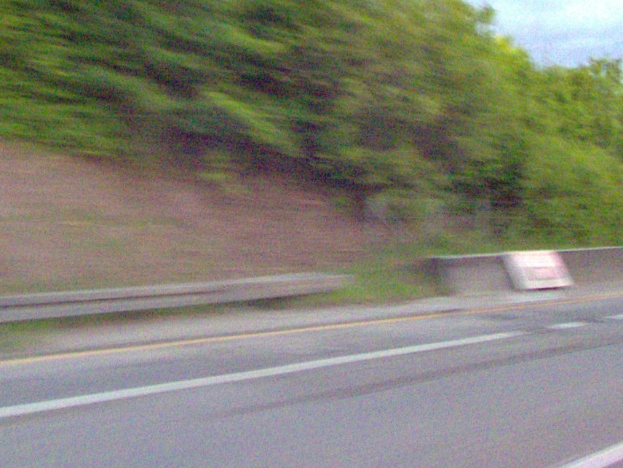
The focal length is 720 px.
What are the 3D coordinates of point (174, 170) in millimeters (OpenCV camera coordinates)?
(-3704, -1627, 19133)

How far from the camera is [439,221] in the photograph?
79.7 ft

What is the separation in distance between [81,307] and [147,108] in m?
9.19

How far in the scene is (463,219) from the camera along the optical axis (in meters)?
25.2

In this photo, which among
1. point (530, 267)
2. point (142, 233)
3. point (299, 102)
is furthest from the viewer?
point (299, 102)

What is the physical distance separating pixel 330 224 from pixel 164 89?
19.4 feet

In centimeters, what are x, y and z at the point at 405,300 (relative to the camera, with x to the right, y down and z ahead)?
(191, 133, 1522)

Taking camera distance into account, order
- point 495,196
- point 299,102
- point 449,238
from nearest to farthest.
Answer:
point 449,238
point 299,102
point 495,196

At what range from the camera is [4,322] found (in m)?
8.87

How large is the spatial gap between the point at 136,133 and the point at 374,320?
29.4 ft

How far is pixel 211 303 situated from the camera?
1252cm

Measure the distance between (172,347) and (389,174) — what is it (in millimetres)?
14284

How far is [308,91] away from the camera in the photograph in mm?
22088

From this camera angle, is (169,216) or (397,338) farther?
(169,216)

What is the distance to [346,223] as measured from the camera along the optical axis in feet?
69.7

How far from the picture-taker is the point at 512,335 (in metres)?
11.2

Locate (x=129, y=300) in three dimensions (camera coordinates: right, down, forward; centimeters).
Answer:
(-267, 94, 1040)

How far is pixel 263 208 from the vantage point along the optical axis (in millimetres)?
19862

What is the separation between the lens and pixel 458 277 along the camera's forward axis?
1715 centimetres

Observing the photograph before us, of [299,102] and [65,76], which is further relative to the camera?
[299,102]

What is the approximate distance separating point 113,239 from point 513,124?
13717 mm

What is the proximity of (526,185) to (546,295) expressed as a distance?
6.06 metres

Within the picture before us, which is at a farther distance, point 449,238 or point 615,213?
point 615,213
